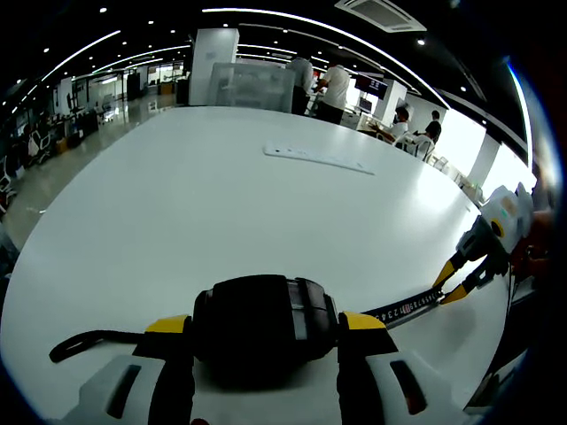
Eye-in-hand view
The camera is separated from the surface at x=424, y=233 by 11.1 in.
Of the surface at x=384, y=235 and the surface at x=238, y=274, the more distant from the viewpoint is the surface at x=384, y=235.
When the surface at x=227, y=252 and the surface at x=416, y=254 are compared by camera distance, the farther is the surface at x=416, y=254.
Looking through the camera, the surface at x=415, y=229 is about 11.1 in away.
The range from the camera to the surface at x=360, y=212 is 11.0 in.
